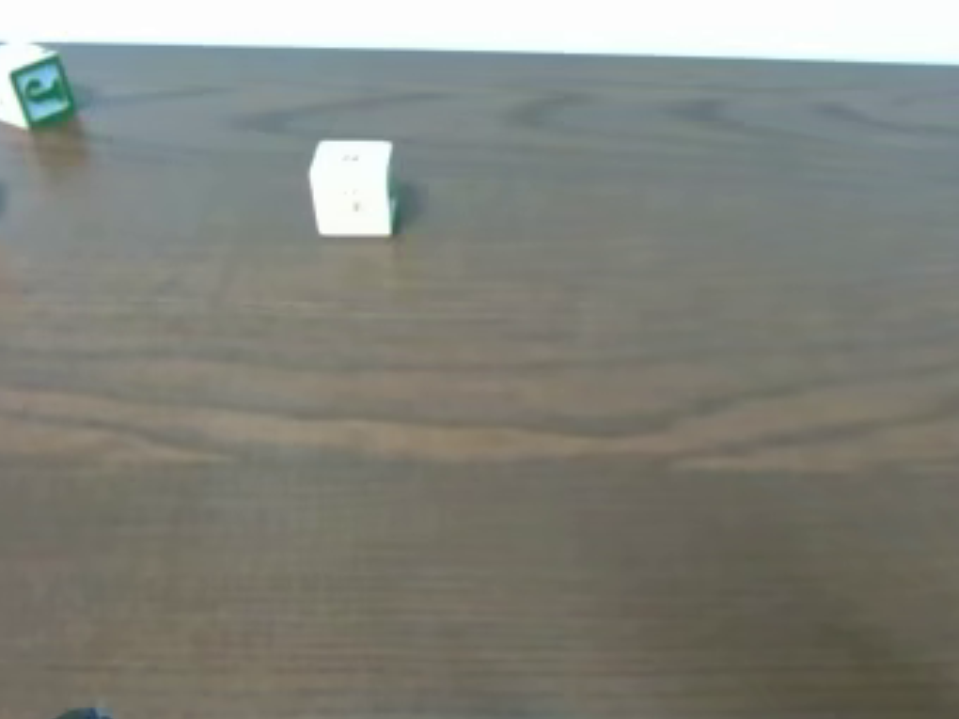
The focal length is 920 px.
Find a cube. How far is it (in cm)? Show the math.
Pixel: (21, 83)
Endpoints: (9, 43), (33, 124)
Apparent size = sqrt((33 - 9)**2 + (124 - 43)**2) = 84 px
Physical size ~ 3.9 cm
Depth = focal length * physical size / apparent size = 920 * 3.9 / 84 = 42.7 cm
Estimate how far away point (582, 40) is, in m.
0.555
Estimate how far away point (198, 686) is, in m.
0.231
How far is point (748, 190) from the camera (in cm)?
42.9
